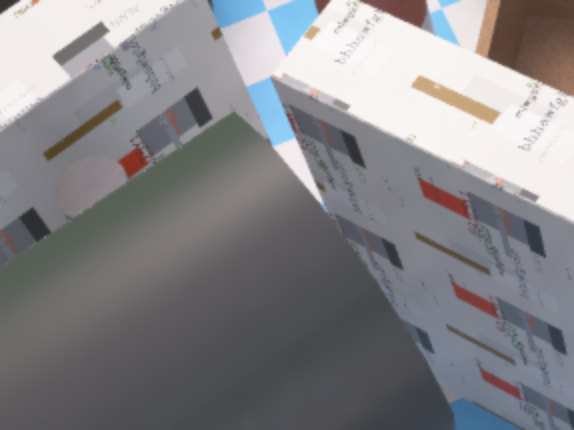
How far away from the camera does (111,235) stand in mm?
411

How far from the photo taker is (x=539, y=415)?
86.9 centimetres

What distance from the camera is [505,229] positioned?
0.696 metres

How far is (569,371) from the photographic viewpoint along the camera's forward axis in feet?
2.582

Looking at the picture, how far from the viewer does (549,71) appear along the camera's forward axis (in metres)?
1.023

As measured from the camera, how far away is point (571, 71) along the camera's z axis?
1.019 m

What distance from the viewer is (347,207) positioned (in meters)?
0.793

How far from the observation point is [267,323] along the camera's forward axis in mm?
393
